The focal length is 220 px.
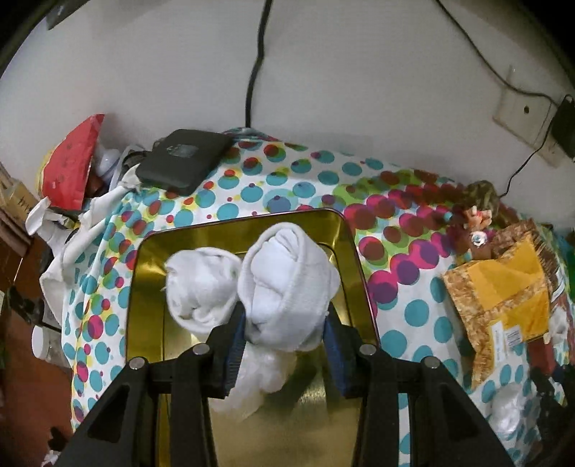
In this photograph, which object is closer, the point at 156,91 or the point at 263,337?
the point at 263,337

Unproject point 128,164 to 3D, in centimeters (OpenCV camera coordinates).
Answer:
(-23.1, -12.4, 25.0)

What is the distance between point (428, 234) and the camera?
19.4 cm

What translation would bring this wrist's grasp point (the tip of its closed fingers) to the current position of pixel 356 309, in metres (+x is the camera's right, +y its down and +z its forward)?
(0.049, 0.006, 0.007)

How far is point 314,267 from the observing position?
0.337ft

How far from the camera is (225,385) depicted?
6.6 centimetres

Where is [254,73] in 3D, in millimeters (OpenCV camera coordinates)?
(-33, -197, 190)

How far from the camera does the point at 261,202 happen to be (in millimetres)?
224

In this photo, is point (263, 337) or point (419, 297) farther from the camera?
point (419, 297)

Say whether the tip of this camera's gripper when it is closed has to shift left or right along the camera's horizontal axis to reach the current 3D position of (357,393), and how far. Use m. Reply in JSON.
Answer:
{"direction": "right", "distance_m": 0.026}

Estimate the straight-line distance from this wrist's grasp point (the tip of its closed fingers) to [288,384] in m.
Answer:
0.063

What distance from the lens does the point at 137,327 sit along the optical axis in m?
0.120

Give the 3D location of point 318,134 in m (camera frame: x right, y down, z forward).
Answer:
(0.044, -0.144, 0.253)

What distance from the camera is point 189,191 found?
0.746 ft

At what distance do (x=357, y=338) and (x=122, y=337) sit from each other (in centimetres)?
20.6

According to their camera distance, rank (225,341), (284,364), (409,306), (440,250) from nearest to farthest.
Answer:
(225,341), (284,364), (409,306), (440,250)

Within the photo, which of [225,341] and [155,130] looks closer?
[225,341]

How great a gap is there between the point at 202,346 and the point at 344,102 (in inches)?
10.28

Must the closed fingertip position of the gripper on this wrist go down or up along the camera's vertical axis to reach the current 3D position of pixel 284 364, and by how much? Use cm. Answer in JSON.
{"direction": "down", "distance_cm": 3.5}

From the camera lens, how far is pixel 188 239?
15.3 cm

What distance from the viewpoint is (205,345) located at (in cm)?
7.9

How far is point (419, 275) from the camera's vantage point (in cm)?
17.5

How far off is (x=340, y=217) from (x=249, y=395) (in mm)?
128

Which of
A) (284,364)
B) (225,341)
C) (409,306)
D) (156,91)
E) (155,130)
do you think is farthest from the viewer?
(155,130)

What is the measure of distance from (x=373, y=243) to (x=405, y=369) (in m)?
0.143

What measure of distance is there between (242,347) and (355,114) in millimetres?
256

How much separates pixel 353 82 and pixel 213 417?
13.18 inches
